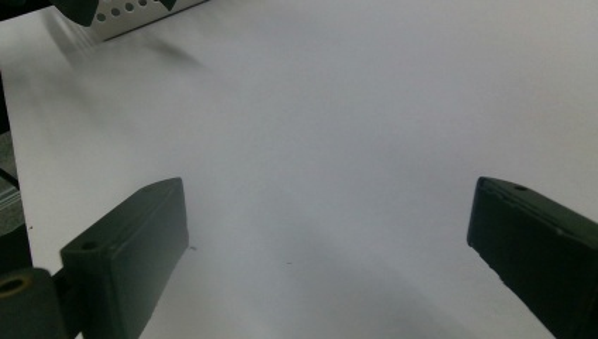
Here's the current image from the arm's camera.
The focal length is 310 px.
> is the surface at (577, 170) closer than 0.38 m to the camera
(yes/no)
Yes.
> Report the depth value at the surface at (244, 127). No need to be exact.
Its depth is about 0.21 m.
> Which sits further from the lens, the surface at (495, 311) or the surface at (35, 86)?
The surface at (35, 86) sits farther back.
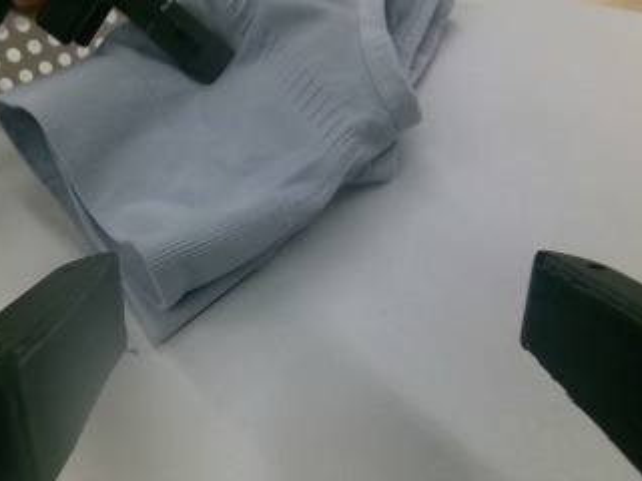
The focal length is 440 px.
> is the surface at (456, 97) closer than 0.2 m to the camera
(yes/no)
No.
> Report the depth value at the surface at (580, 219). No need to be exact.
Its depth is about 0.19 m.
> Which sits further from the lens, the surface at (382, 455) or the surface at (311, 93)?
The surface at (311, 93) sits farther back.
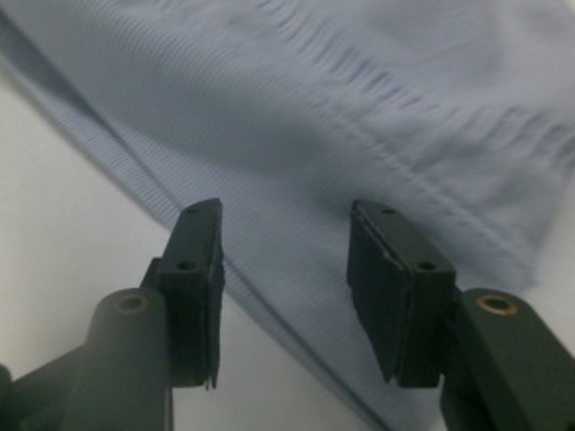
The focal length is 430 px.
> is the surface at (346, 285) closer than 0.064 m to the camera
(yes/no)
No.
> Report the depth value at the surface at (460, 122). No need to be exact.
Its depth is about 0.10 m.
